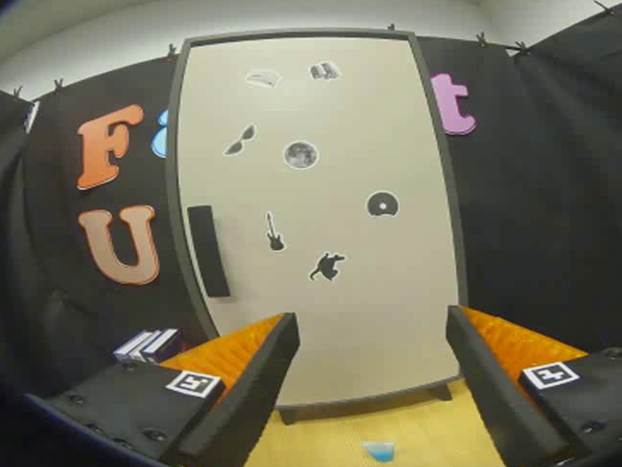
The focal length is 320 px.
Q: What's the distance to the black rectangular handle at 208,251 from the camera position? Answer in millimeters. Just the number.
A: 392
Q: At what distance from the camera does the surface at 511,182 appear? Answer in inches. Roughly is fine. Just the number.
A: 38
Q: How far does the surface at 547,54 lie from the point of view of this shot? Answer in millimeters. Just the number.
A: 860
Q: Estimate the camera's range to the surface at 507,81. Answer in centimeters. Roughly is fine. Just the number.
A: 97
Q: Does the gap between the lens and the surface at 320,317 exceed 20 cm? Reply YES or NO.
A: YES
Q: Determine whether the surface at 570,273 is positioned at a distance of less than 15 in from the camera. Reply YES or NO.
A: NO
